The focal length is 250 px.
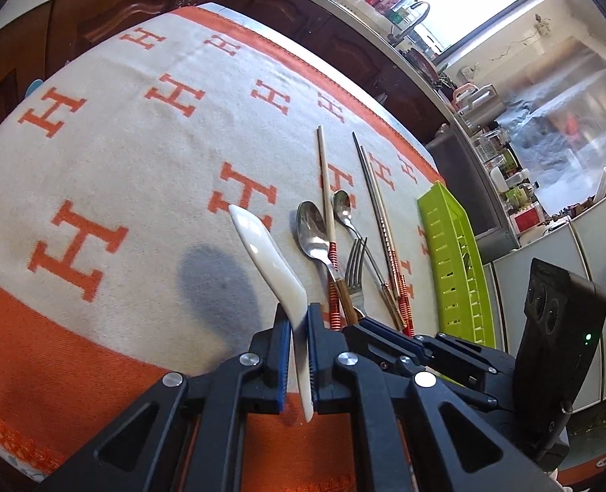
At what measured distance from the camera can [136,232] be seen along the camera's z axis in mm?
116

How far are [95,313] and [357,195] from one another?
247mm

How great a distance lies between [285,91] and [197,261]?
0.781ft

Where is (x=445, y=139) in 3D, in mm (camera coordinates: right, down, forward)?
(670, -491, 966)

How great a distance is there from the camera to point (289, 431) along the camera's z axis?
0.120 m

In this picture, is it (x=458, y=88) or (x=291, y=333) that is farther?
(x=458, y=88)

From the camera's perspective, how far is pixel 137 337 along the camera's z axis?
9.7 centimetres

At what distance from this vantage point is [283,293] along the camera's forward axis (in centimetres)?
10.6

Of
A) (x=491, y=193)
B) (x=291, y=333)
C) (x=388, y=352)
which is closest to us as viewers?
(x=291, y=333)

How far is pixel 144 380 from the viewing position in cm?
9.0

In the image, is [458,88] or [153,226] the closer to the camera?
[153,226]

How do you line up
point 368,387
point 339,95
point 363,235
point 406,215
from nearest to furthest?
point 368,387
point 363,235
point 406,215
point 339,95

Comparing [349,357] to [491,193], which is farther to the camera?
[491,193]

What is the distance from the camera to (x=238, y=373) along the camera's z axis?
2.83 inches

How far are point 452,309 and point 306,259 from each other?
0.676 feet

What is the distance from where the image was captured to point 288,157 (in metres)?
0.215

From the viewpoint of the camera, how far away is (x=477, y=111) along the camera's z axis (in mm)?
917

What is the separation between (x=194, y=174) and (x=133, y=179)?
0.138 ft

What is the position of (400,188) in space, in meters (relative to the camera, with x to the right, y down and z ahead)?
(0.143, -0.084, 0.341)

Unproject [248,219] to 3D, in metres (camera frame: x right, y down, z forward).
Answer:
(-0.026, -0.012, 0.116)

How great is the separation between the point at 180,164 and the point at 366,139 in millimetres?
279

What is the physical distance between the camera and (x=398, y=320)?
0.214m

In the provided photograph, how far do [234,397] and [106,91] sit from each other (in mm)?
221
